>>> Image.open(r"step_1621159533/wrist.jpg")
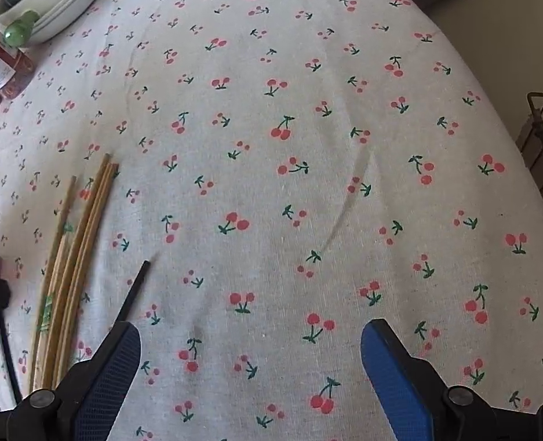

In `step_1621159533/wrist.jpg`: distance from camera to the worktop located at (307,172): 20 centimetres.
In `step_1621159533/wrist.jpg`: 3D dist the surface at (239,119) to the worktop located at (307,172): 6 centimetres.
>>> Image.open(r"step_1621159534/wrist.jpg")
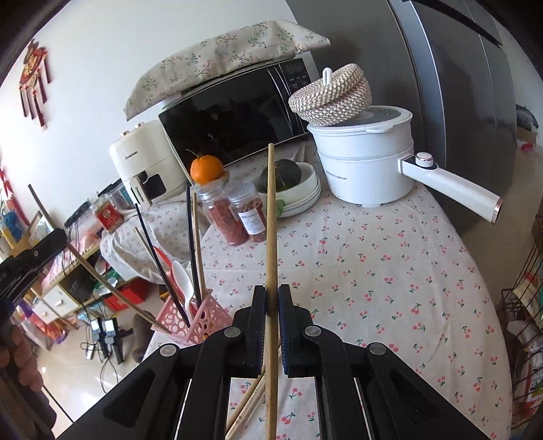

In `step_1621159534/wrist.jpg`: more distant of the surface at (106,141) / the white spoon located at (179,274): The surface at (106,141).
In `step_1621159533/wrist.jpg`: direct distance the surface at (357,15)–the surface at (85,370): 27 centimetres.
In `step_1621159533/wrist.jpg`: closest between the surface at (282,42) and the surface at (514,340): The surface at (514,340).
